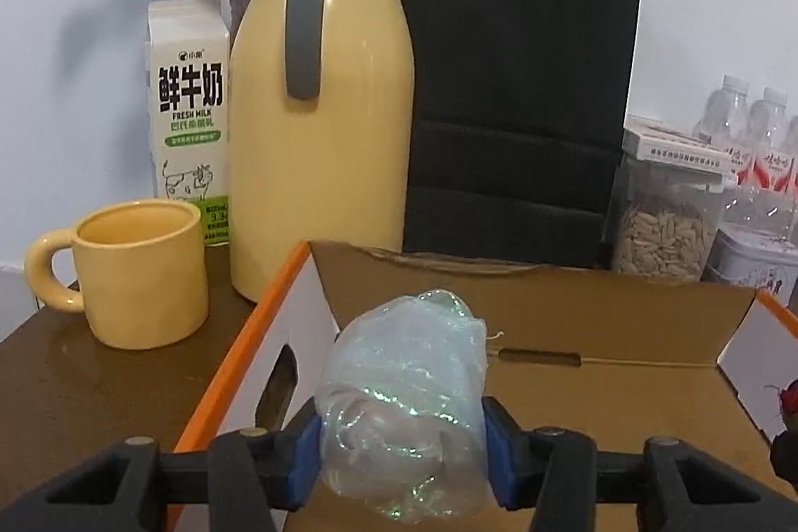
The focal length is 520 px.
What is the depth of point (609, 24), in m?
0.40
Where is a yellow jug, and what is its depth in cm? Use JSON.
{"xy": [324, 91], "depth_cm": 31.3}
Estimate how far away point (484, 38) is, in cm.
42.9
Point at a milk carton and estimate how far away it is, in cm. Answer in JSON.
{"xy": [191, 120], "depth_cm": 42.1}
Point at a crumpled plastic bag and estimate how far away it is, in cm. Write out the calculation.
Location: (400, 408)
Edge pixels: (317, 408), (481, 404)
Apparent span = √((481 − 317)² + (408 − 404)²) = 164 px
Real span ≈ 4.3 cm
Depth = focal length × real span ÷ apparent span = 520 × 4.3 ÷ 164 = 13.6 cm
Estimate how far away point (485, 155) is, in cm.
46.6
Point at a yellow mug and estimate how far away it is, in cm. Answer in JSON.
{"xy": [141, 273], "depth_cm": 30.1}
